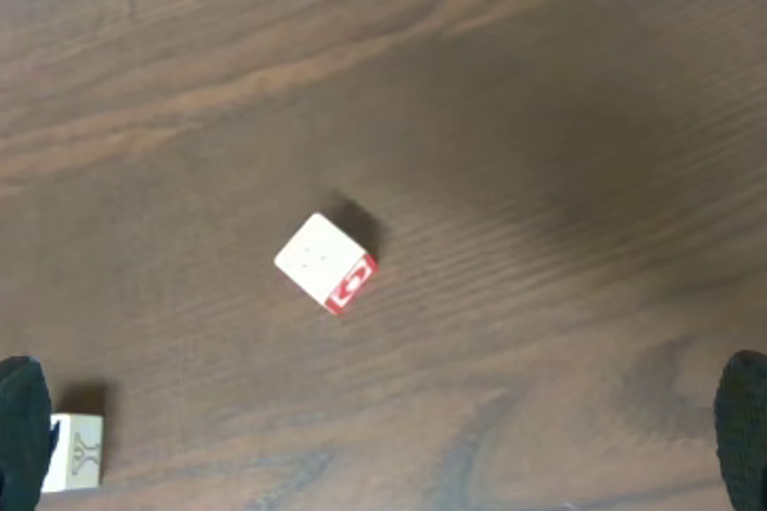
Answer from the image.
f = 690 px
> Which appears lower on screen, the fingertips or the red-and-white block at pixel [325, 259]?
the fingertips
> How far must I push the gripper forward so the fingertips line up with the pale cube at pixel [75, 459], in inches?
5.6 inches
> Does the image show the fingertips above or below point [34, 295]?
below
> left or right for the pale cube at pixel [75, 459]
left
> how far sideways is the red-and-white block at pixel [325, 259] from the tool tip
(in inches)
left 0.9 inches
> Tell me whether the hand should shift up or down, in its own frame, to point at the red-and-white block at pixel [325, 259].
down
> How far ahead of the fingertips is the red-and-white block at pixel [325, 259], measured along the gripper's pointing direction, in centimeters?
18.4 centimeters
